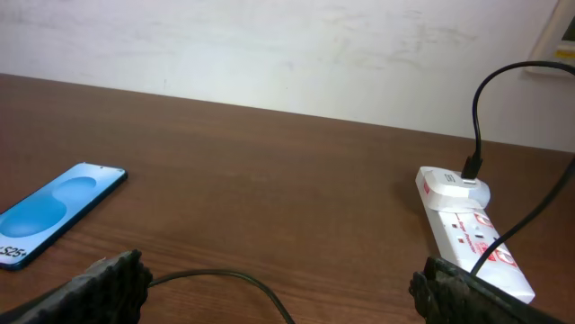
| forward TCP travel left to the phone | 17.9 cm |
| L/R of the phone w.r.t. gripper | left |
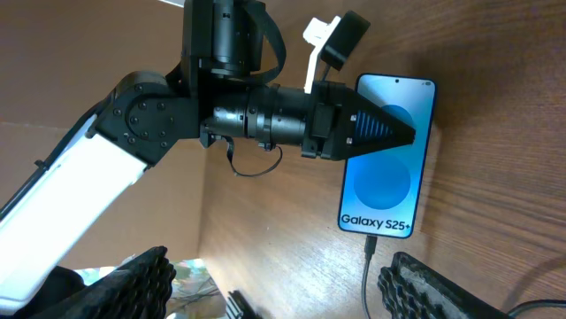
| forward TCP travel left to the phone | 17.8 cm |
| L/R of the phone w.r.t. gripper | right |
